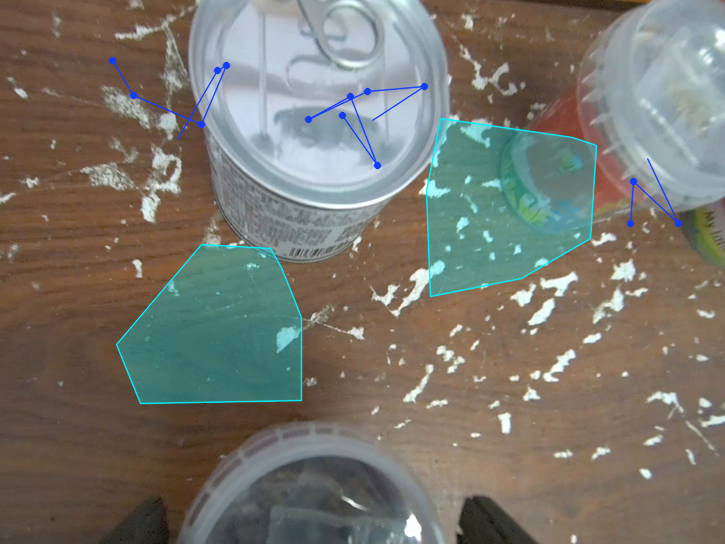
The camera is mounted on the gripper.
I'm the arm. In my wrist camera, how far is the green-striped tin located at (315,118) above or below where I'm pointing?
Up 88 mm

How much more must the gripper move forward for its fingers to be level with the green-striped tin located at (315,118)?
52 mm

